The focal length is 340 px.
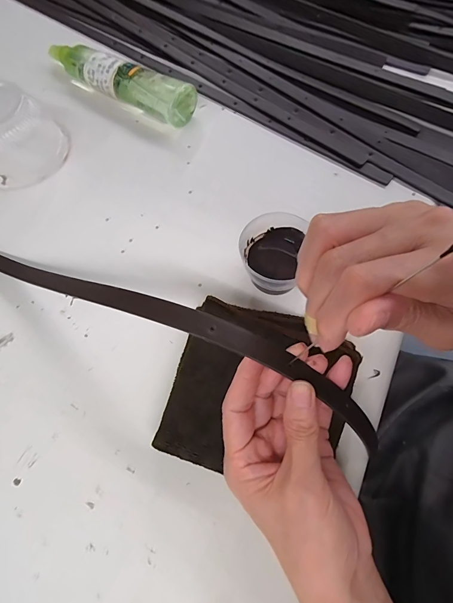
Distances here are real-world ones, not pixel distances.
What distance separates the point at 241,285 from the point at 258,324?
53mm

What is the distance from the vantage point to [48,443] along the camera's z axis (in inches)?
10.38

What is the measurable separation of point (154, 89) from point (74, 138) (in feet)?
0.36

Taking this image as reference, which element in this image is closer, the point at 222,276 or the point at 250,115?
the point at 222,276

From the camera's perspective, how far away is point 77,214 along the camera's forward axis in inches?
13.88

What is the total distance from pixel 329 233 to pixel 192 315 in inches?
3.66

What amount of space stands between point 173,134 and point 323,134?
0.17m

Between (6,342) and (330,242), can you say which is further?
(6,342)

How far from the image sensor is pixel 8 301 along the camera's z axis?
1.026ft

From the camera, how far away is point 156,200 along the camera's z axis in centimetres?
35.5

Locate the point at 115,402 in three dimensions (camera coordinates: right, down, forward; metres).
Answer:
(-0.090, 0.082, 0.272)

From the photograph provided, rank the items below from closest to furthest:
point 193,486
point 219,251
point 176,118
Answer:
1. point 193,486
2. point 219,251
3. point 176,118

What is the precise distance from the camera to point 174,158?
14.93 inches

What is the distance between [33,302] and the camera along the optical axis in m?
0.31

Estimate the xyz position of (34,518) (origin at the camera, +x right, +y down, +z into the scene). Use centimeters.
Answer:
(-14.1, 16.0, 24.8)

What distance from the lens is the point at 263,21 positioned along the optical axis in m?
0.47

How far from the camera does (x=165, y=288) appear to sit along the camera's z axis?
313 mm

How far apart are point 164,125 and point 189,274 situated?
0.674ft

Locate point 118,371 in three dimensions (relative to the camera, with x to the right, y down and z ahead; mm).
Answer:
(-91, 59, 283)

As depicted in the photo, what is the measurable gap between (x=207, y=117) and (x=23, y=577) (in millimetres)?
470

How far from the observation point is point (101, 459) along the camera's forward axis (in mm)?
256

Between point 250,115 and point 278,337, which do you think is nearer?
point 278,337

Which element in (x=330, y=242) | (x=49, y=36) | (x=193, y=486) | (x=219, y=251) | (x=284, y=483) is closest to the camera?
(x=330, y=242)
